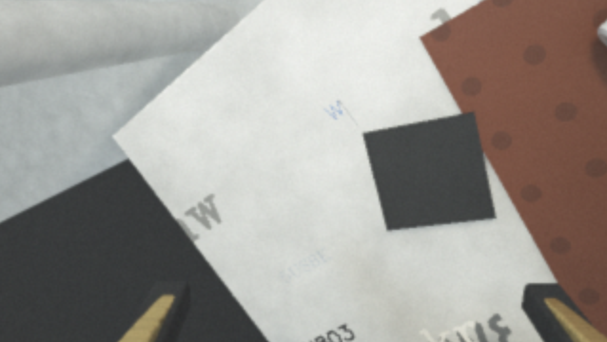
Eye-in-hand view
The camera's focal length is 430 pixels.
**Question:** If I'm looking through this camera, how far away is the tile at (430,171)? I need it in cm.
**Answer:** 22.4 cm

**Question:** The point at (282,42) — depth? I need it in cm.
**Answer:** 22.6 cm

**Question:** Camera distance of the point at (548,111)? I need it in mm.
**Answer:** 199 mm

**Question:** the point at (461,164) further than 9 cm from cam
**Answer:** yes

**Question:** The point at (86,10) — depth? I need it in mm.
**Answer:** 508 mm

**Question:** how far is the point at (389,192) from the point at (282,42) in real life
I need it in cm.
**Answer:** 9.9 cm

